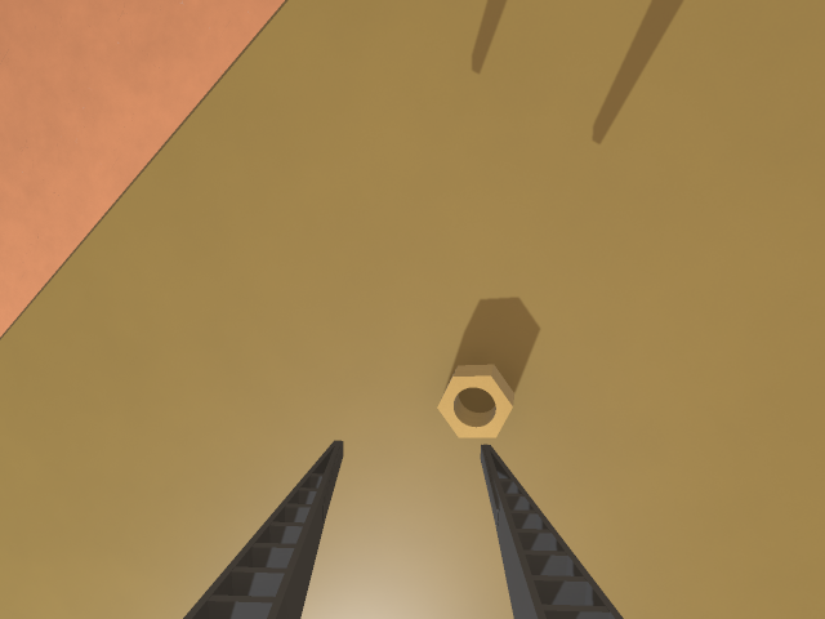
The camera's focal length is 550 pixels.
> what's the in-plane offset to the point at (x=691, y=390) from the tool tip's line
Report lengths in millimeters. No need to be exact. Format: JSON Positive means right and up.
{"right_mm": 105, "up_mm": 10}
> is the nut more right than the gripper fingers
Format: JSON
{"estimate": true}
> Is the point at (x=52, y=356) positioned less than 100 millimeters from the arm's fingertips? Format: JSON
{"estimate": false}
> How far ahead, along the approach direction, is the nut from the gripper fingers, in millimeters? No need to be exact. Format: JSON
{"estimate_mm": 41}
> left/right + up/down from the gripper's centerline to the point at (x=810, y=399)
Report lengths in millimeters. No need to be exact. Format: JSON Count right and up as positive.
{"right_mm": 144, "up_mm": 10}
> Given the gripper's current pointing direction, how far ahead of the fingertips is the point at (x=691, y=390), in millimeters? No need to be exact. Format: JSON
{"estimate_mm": 31}
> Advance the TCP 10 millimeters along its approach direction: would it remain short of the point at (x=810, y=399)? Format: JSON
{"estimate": true}
